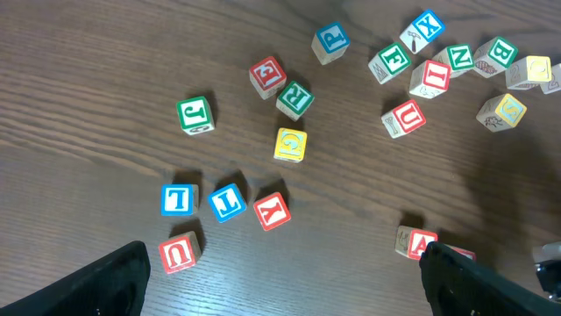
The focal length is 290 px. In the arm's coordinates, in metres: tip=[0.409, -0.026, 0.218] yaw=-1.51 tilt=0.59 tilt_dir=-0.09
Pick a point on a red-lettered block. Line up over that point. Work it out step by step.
Red-lettered block: pixel (272, 210)
Spot straight below the gripper: (261, 215)
Gap right in the image ~ 0.010 m
Gap up in the image ~ 0.005 m
Image right, in the arm's axes = (cos(yaw), sin(yaw)) = (cos(-1.51), sin(-1.51)) = (0.061, -0.998)
Image up, in the arm's axes = (-sin(yaw), cos(yaw)) = (0.998, 0.061)
Move = gap right * image right + gap up * image up = 0.010 * (0.061, -0.998) + 0.005 * (0.998, 0.061) = (0.006, -0.010) m
New position = tip + move = (0.409, -0.026) + (0.006, -0.010) = (0.415, -0.036) m
Length of the move = sqrt(0.006**2 + (-0.010)**2) = 0.012 m
Lined up before the move (within 0.02 m)? 0.012 < 0.02, so yes
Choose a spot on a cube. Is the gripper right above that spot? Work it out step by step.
Cube: pixel (427, 27)
Spot straight below the gripper: (261, 215)
Gap right in the image ~ 0.183 m
Gap up in the image ~ 0.209 m
Image right, in the arm's axes = (cos(yaw), sin(yaw)) = (cos(-1.51), sin(-1.51)) = (0.061, -0.998)
Image up, in the arm's axes = (-sin(yaw), cos(yaw)) = (0.998, 0.061)
Move = gap right * image right + gap up * image up = 0.183 * (0.061, -0.998) + 0.209 * (0.998, 0.061) = (0.220, -0.170) m
New position = tip + move = (0.409, -0.026) + (0.220, -0.170) = (0.629, -0.196) m
Length of the move = sqrt(0.220**2 + (-0.170)**2) = 0.278 m
Lined up (within 0.02 m)? 0.278 >= 0.02, so no
